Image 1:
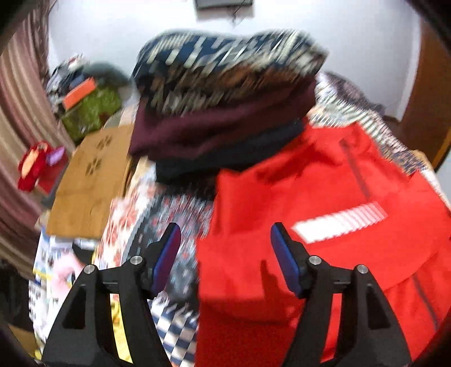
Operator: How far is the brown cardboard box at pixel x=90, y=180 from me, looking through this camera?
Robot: Somewhere near 43.8 centimetres.
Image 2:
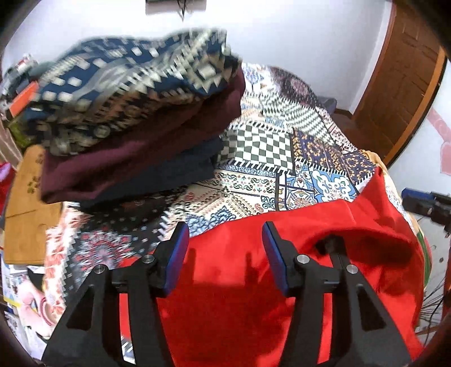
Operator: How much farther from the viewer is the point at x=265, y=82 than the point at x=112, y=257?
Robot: 35.1 centimetres more distance.
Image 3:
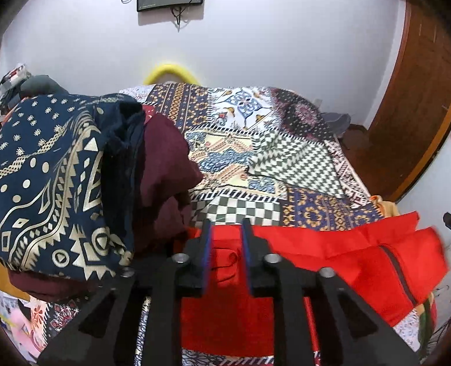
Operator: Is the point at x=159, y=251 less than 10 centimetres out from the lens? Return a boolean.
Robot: false
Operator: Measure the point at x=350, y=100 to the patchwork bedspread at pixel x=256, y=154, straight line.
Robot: It comes to 172.1 centimetres.
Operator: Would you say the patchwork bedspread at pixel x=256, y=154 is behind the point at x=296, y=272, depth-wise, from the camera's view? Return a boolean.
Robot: true
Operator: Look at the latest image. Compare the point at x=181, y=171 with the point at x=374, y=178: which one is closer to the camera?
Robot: The point at x=181, y=171.
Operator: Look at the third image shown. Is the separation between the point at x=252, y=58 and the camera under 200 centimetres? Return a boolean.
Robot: true
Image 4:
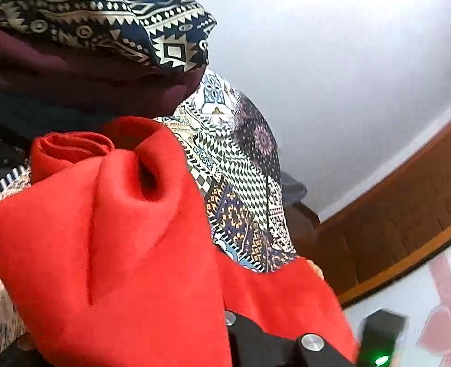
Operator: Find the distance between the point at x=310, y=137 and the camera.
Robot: Maybe 186.3 centimetres.
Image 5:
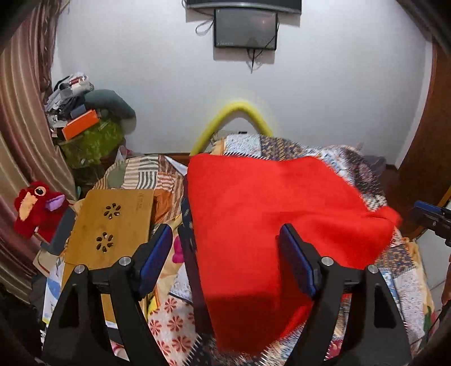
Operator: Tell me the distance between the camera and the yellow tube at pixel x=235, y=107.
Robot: About 117.2 centimetres.
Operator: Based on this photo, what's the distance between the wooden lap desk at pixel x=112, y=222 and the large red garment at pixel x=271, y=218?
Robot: It's about 59.4 centimetres.
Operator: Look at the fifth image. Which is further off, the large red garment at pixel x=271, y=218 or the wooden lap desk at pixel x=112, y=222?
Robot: The wooden lap desk sits farther back.
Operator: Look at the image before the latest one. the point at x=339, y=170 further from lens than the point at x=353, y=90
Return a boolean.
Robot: true
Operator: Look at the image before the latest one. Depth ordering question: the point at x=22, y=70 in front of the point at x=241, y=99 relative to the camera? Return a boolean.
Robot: true
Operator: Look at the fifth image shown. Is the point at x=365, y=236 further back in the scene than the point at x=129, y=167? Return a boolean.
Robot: false
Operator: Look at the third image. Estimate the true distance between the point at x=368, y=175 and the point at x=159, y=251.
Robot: It comes to 162.2 centimetres.
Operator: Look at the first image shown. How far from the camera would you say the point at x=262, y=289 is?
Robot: It's roughly 15.8 centimetres from the lens.
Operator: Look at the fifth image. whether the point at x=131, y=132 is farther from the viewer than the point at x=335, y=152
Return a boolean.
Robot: true
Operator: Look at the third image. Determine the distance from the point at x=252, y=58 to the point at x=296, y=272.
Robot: approx 131.6 centimetres
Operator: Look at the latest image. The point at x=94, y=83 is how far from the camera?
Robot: It's 94.8 centimetres away.
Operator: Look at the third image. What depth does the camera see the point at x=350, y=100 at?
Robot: Approximately 133.4 centimetres.
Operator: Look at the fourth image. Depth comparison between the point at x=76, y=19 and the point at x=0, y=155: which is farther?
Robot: Looks like the point at x=0, y=155.
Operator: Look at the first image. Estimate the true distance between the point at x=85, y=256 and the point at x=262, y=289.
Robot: I get 44.3 centimetres.
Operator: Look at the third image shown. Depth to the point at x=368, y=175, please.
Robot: Depth: 115.5 centimetres.
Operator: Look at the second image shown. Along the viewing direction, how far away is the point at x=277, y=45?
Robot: 102.8 centimetres, roughly.
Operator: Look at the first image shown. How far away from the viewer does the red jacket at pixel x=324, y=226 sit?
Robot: Depth: 20.5 centimetres.
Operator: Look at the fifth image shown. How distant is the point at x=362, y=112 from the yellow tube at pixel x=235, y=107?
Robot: roughly 115.2 centimetres
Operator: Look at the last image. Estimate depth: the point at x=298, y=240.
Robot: Approximately 9.0 centimetres.
